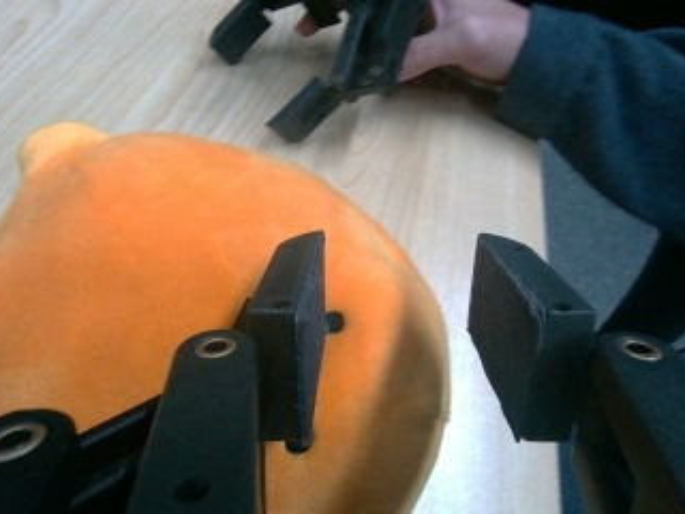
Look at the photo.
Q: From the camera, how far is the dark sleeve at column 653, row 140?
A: Approximately 29.1 cm
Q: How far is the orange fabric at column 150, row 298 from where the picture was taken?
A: Approximately 10.3 cm
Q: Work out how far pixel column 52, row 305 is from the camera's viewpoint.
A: Approximately 10.4 cm
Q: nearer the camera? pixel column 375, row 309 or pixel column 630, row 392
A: Pixel column 630, row 392
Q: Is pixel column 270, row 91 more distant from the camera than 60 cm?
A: No
